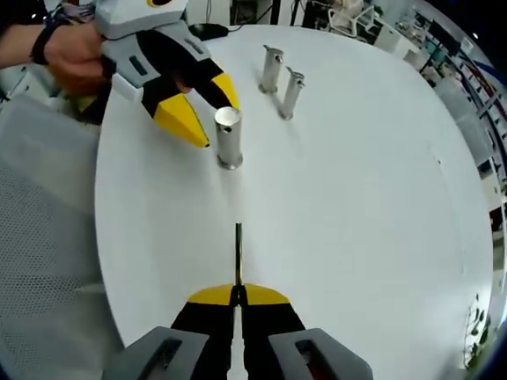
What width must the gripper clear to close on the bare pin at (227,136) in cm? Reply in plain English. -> roughly 1.8 centimetres
